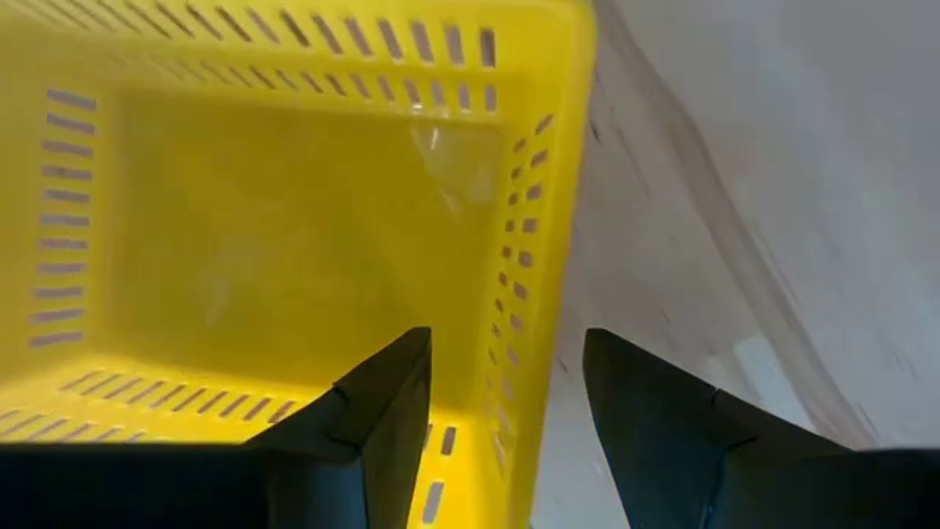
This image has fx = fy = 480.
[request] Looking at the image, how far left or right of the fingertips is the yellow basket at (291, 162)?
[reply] 68 mm left
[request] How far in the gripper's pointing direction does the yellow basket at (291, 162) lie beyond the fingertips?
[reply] About 57 mm
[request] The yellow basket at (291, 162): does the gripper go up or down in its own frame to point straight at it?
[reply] Up
